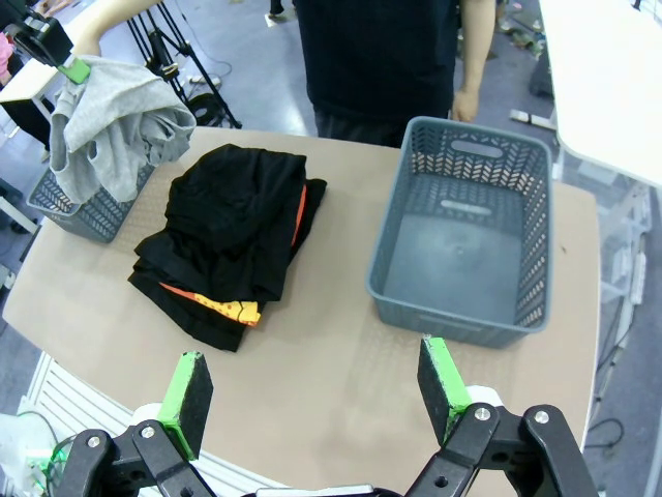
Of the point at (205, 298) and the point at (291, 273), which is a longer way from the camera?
the point at (291, 273)

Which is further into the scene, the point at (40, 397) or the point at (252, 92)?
the point at (252, 92)

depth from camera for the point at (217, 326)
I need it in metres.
0.537 metres

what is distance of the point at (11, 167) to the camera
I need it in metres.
2.467 metres

